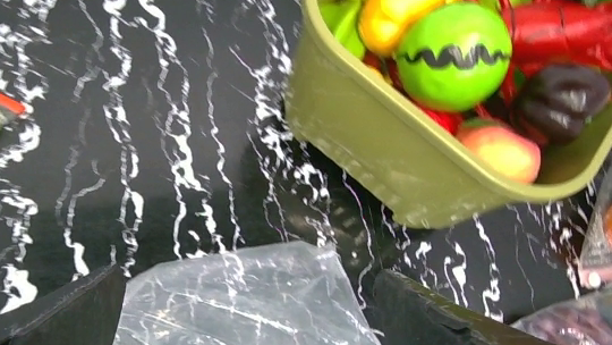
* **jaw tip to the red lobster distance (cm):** 37
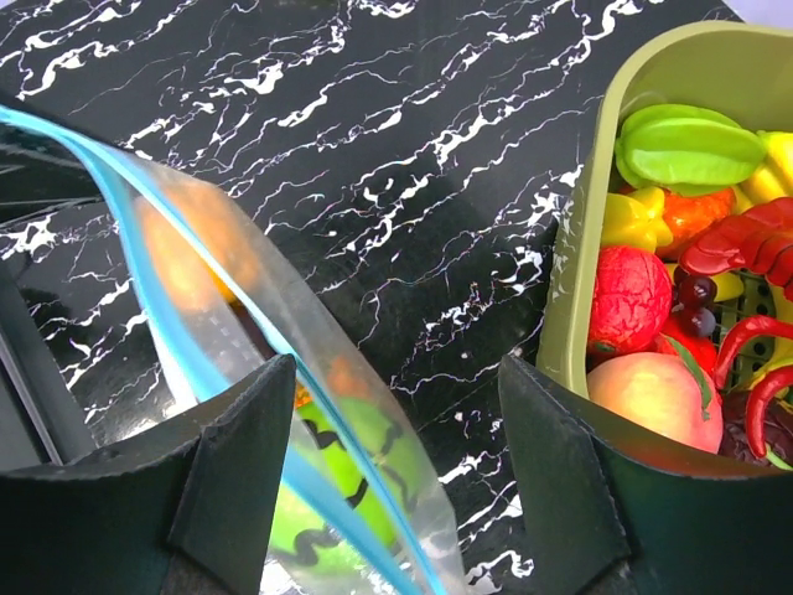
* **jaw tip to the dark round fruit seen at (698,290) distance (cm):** 23
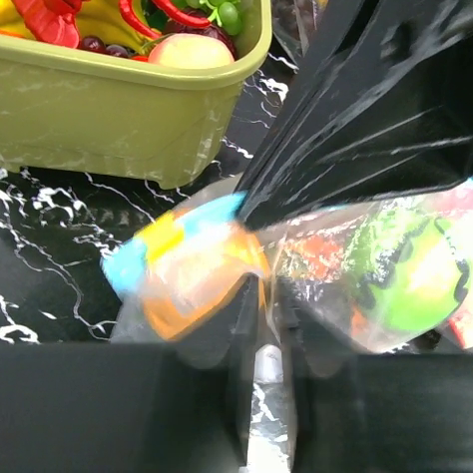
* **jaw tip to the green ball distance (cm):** 9
